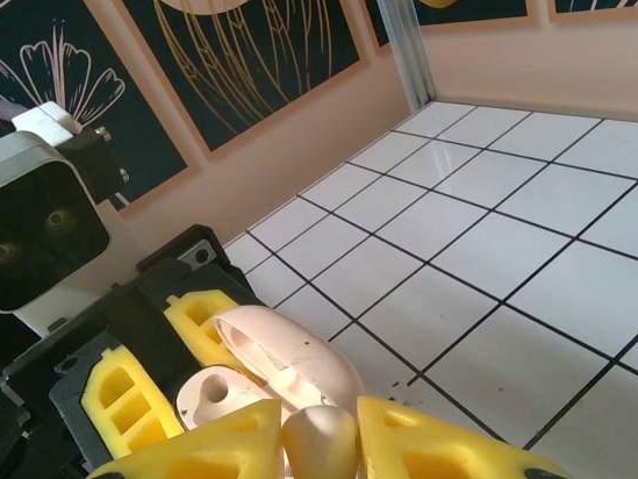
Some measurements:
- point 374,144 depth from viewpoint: 0.770m
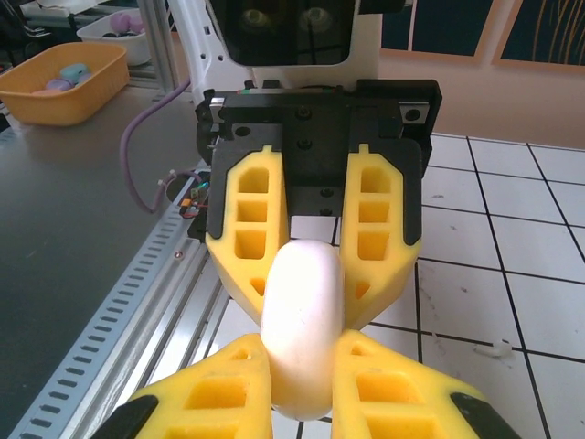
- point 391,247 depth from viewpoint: 0.119m
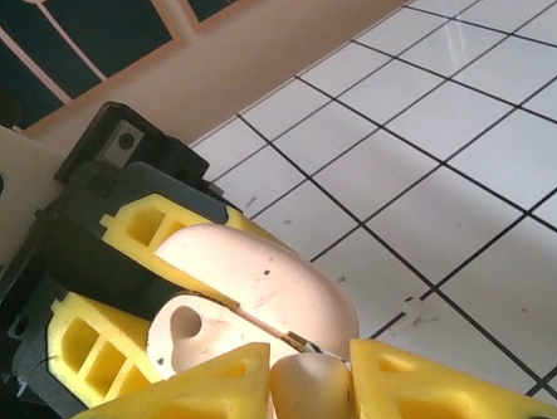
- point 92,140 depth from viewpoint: 0.172m
